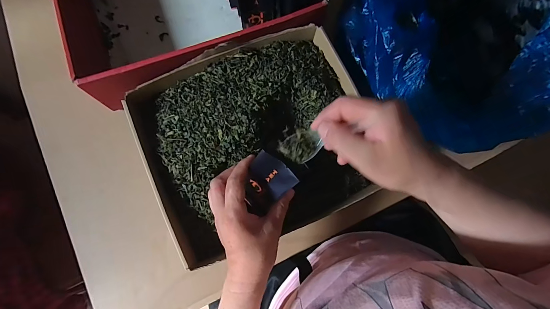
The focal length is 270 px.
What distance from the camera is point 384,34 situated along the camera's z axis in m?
0.339

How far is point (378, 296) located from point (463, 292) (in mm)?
67

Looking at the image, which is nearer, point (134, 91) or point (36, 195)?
point (134, 91)

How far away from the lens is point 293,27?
41.8 cm

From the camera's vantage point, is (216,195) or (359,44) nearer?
(216,195)

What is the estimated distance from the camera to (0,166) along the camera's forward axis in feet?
1.979

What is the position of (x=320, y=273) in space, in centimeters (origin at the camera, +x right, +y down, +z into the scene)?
(6.2, 16.3, 36.7)

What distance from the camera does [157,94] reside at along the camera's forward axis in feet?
1.388

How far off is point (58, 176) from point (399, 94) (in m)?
0.555

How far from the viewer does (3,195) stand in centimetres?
56.0

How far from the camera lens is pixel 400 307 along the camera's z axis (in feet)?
0.731

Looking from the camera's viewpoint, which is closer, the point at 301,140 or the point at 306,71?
the point at 301,140

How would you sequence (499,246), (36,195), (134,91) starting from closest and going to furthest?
(499,246)
(134,91)
(36,195)

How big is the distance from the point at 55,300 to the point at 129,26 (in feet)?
1.999

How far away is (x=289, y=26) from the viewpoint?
1.353 feet

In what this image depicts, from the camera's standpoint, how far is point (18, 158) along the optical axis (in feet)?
2.090

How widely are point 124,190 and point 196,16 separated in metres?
0.353

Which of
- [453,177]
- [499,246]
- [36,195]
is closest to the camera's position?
[453,177]

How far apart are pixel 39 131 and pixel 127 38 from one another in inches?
8.82

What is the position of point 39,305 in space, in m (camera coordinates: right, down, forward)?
(-0.490, 0.313, 0.556)

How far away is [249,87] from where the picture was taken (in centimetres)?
40.8

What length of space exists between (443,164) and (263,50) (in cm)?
31.0

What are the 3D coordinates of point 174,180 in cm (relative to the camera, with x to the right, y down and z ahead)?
(-14.6, 3.8, 38.7)
